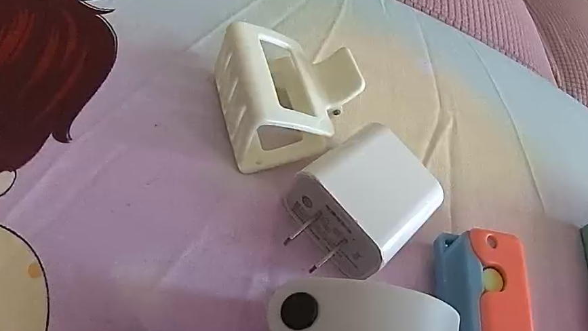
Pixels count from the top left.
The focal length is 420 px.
In image coordinates where y increases downward, which object has the bigger y value: the white charger plug seen at [359, 207] or the orange-and-blue toy knife seen at [482, 300]?
the orange-and-blue toy knife
If you swept your eyes up from the bottom edge of the picture, which of the cream hair clip seen at [279, 103] or the white charger plug seen at [359, 207] would you come to first?
the white charger plug
If I want to set a napkin beside the orange-and-blue toy knife seen at [482, 300] on the side facing the white charger plug seen at [359, 207], which side of the orange-and-blue toy knife seen at [482, 300] is that in the image, left or right?
left
If you scatter-plot the objects' pixel coordinates on matplotlib's default y-up axes without inverting them, which of the orange-and-blue toy knife seen at [482, 300] or the cream hair clip seen at [279, 103] is plotted lower?
the cream hair clip
In a horizontally mirrored copy of this shot, the cream hair clip seen at [279, 103] sits on which side of the orange-and-blue toy knife seen at [482, 300], right or left?
right
